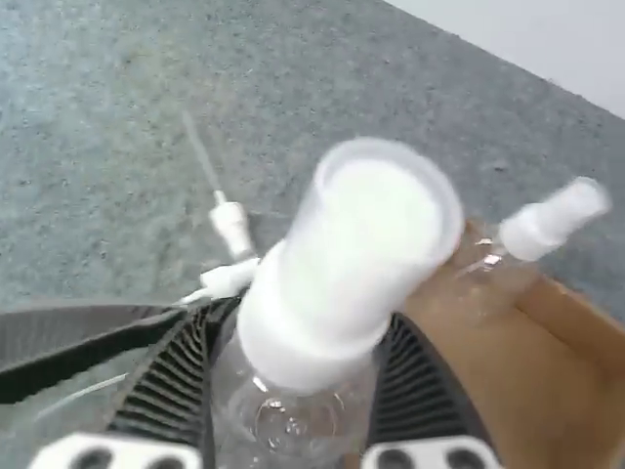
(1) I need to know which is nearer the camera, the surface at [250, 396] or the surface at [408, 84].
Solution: That's the surface at [250, 396].
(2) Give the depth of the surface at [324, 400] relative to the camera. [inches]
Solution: The camera is 4.4 inches from the surface at [324, 400].
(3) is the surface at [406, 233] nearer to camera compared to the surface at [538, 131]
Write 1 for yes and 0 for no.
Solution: 1
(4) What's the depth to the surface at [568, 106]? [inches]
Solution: Estimated at 17.4 inches.
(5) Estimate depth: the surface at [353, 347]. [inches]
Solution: I'd say 3.9 inches.
